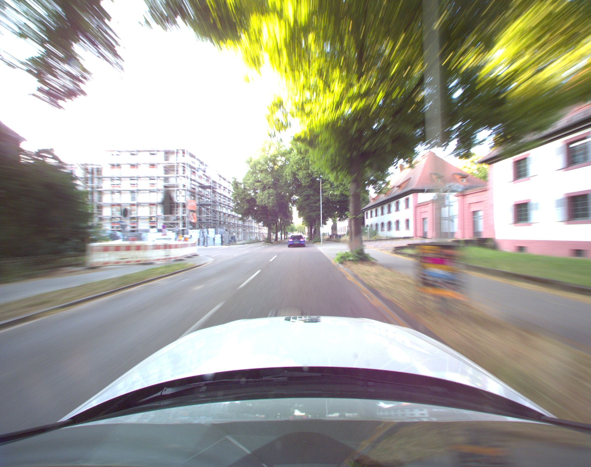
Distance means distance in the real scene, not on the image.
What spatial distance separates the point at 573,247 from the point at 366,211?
39.3 meters

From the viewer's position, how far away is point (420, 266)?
3938 mm

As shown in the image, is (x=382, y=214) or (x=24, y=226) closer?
(x=24, y=226)

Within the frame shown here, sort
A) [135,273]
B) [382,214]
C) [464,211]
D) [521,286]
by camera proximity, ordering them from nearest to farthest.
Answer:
[521,286] → [135,273] → [464,211] → [382,214]

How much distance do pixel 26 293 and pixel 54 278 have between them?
259 cm

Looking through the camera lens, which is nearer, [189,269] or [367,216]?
[189,269]

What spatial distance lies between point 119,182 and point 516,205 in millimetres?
47473

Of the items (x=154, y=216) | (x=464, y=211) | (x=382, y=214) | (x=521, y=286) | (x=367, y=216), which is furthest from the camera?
(x=367, y=216)

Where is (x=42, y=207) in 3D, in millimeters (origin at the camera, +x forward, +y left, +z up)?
(9379, 10914, 1018)

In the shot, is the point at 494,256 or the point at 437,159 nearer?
the point at 437,159

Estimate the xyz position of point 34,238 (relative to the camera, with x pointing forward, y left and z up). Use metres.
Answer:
(9.03, 10.84, -0.26)

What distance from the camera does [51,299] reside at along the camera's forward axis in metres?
5.05

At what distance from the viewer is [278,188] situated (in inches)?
1662

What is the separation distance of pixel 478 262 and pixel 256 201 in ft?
104

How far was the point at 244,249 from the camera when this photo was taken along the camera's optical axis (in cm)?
2255

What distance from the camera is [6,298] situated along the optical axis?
5232 millimetres

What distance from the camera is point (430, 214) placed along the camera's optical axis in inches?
1016

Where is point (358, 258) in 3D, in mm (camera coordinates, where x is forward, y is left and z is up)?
(9399, -2487, -1119)

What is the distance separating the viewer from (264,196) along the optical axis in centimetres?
3216

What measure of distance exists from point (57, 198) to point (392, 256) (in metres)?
16.1

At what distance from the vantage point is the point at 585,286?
15.4ft

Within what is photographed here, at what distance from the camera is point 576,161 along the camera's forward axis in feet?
42.6

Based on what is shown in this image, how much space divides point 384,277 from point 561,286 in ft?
12.4
